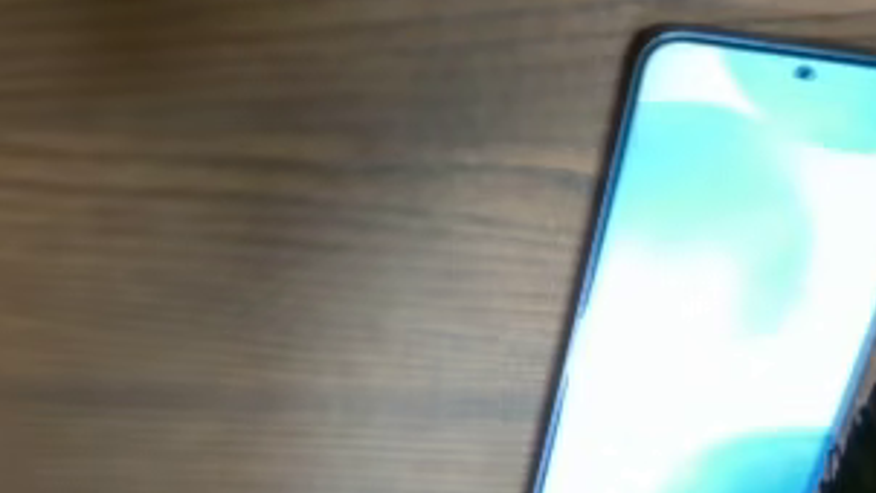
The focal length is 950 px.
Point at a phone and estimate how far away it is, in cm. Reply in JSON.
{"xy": [784, 137], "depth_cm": 21.7}
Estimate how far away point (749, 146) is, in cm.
21.8
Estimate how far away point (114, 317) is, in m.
0.24
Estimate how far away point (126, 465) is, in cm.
26.3
